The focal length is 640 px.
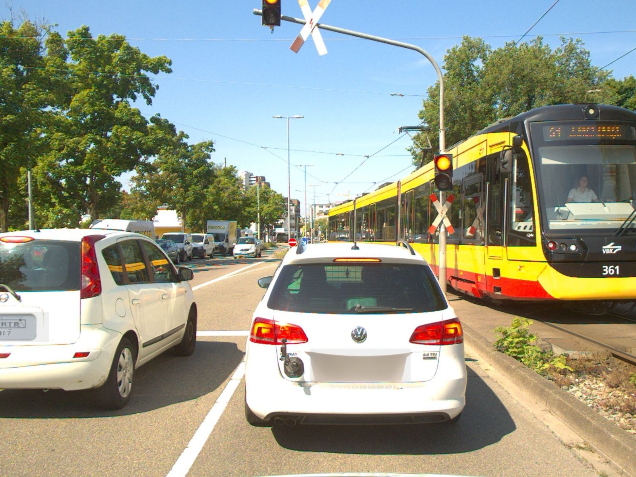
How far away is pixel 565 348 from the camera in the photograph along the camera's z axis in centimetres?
774

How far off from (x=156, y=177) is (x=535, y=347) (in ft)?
136

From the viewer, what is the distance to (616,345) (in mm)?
7872

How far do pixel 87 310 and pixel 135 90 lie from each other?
32140 mm

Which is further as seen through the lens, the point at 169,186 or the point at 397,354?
the point at 169,186

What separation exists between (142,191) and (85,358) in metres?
41.6

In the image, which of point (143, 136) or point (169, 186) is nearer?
point (143, 136)

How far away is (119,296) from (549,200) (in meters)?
8.95

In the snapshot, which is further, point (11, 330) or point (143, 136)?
point (143, 136)

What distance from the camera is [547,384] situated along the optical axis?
612 centimetres

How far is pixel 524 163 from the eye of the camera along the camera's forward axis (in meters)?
11.5

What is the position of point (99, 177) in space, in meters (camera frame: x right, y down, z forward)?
(-11.42, -3.05, 34.03)

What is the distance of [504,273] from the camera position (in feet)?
36.8

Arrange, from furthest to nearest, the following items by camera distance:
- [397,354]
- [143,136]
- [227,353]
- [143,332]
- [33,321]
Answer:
[143,136], [227,353], [143,332], [33,321], [397,354]

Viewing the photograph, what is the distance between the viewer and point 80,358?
5.31 meters

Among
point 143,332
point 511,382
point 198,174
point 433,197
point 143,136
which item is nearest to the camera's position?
point 143,332

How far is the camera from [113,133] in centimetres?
3468

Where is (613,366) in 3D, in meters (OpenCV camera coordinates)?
(3.40, 1.40, 7.25)

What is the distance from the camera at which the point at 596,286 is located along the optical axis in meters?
10.8

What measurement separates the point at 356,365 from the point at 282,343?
1.80 feet

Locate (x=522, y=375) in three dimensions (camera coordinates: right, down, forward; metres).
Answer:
(2.16, 1.38, 6.70)

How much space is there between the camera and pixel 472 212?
12.7 metres

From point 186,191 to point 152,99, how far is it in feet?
65.7
